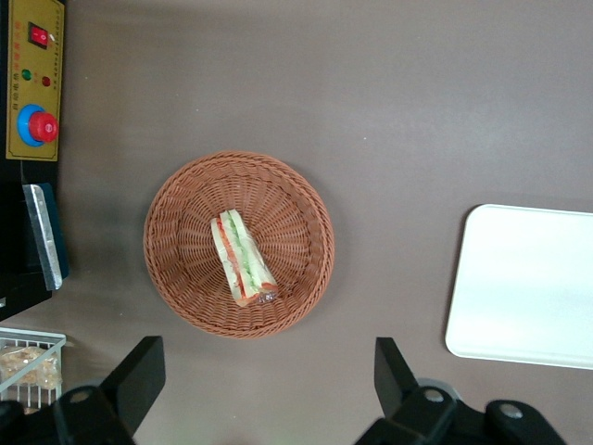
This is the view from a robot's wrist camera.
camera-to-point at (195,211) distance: 23 inches.
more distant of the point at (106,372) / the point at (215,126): The point at (106,372).
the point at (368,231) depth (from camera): 23 inches.
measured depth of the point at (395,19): 21 inches.
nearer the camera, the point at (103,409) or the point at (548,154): The point at (103,409).
